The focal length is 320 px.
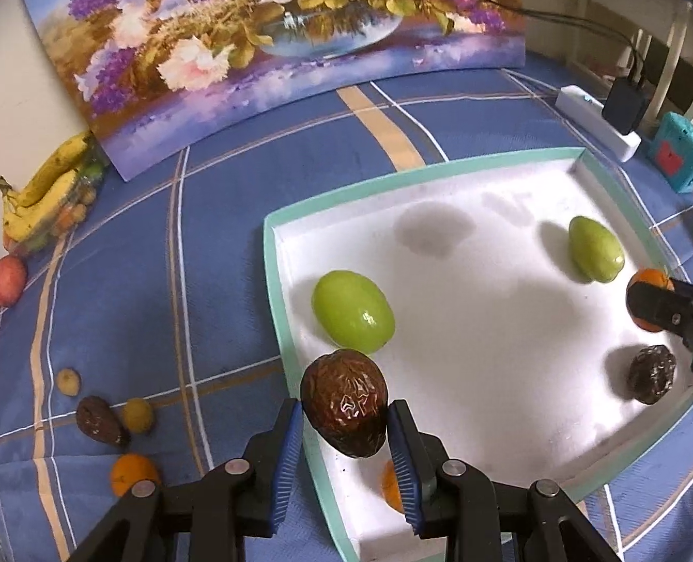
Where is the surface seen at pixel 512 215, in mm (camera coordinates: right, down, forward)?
(129, -55, 222)

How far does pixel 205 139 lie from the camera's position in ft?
1.109

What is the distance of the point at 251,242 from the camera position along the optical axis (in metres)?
0.240

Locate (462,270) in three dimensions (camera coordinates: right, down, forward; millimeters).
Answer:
(79, -9, 205)

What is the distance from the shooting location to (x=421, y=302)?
0.649 ft

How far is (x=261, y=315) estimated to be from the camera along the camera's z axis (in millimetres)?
211

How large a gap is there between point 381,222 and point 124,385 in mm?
242

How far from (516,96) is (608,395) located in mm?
350

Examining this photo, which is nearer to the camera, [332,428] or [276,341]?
[332,428]

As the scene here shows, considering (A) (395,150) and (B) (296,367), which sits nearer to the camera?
(B) (296,367)

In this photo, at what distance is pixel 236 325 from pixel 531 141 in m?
0.323

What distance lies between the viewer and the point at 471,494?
0.060m

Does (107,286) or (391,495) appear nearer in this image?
(391,495)

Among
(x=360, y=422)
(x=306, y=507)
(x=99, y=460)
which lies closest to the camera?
(x=360, y=422)

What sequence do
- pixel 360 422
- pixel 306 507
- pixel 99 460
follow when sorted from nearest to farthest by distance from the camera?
pixel 360 422
pixel 306 507
pixel 99 460

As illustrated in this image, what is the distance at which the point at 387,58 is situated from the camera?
32.4cm

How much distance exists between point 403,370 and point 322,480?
7.9 centimetres

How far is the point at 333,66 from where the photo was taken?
12.60 inches

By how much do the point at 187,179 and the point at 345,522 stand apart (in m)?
0.336

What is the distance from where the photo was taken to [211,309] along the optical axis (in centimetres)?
21.9

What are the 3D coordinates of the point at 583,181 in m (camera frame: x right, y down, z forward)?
(0.224, -0.104, 0.230)

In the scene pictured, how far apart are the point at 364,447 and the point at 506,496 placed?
62 mm

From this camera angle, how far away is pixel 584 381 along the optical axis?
0.156m
